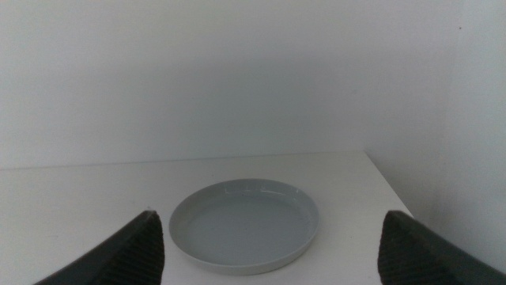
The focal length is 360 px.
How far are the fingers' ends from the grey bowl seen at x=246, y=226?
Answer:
Approximately 34.5 cm.
